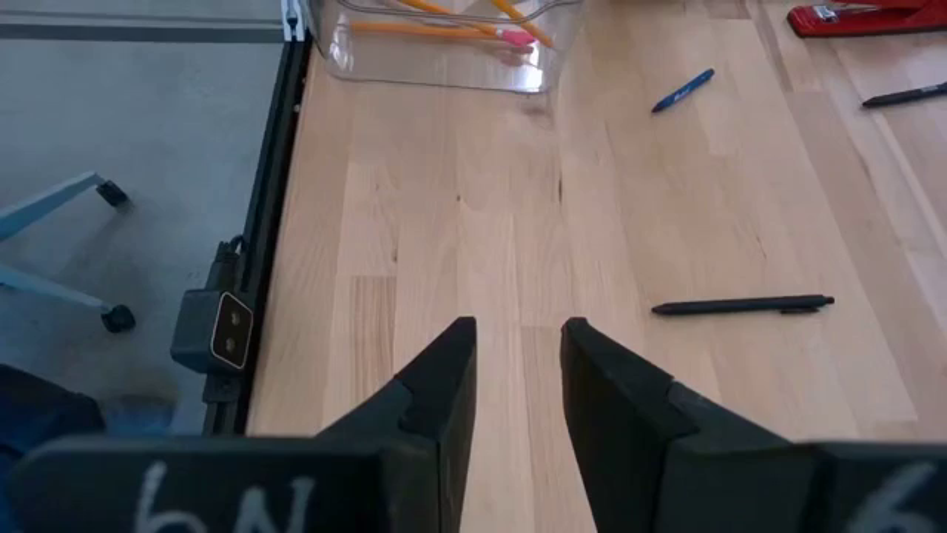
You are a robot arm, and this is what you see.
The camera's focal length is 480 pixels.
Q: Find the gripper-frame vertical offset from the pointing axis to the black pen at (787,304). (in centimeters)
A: 10.4 down
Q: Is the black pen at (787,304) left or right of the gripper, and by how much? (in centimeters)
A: 23.4 right
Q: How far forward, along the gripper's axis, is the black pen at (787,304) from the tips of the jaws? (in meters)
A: 0.244
